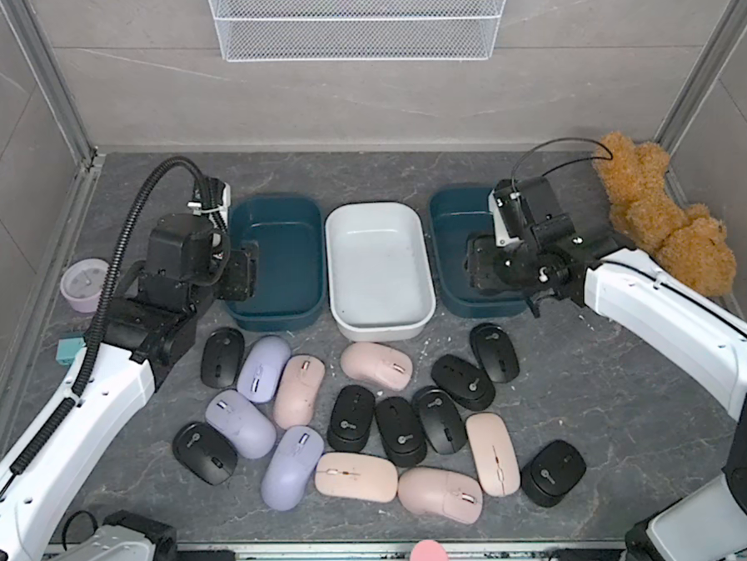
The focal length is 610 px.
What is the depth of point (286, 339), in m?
0.966
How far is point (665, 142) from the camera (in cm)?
124.2
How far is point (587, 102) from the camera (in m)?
1.196
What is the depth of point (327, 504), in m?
0.816
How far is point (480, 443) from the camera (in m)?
0.846
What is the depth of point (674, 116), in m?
1.197
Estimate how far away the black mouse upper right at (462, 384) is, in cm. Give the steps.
Edge pixels: (431, 367), (493, 402)
Actual span ≈ 10.0 cm
Apparent span = √((493 − 431)² + (402 − 367)²) = 71 px
Depth = focal length × actual span / apparent span = 610 × 10.0 / 71 = 85.9 cm
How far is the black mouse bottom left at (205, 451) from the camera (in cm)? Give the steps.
Edge pixels: (179, 425), (231, 477)
Actual span ≈ 10.0 cm
Apparent span = √((231 − 179)² + (477 − 425)²) = 74 px
Depth = focal length × actual span / apparent span = 610 × 10.0 / 74 = 82.4 cm
